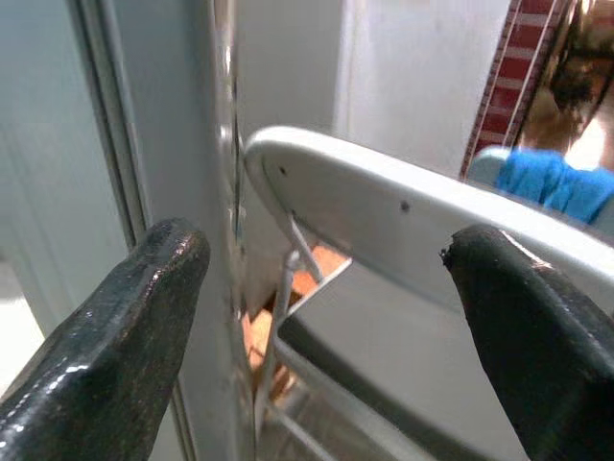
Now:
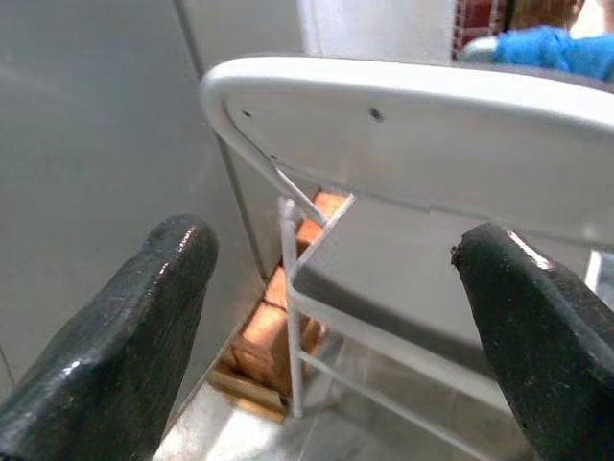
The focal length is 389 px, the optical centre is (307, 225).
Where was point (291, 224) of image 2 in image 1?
[291, 274]
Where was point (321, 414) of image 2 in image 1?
out of view
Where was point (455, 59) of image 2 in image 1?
[467, 155]
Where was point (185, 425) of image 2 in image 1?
hidden
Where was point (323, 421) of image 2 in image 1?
out of view
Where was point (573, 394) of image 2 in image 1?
on the gripper
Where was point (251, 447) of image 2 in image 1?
out of view
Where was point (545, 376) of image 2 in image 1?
on the gripper
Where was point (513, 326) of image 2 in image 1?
on the gripper
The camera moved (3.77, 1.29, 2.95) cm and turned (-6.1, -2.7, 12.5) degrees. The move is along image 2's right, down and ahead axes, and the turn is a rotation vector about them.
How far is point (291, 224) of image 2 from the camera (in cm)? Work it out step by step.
Same point in image 1: (291, 274)
Lens distortion: small
With the camera's turn undone = (291, 274) rotated by (6.1, 2.7, -12.5) degrees = (316, 233)
Shift in x = 316 - 291 = 25 px
Pixels from centre = 316 - 307 = 9 px
Depth = (focal length · move right - pixels from centre · move ahead) / shift = (389 · 3.77 - 9 · 2.95) / 25 = (1466.53 - 26.55) / 25 = 1439.98 / 25 = 57.6 cm
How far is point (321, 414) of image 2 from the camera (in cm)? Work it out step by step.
Same point in image 1: out of view, so can't triangulate
Estimated depth ≈ 83.3 cm
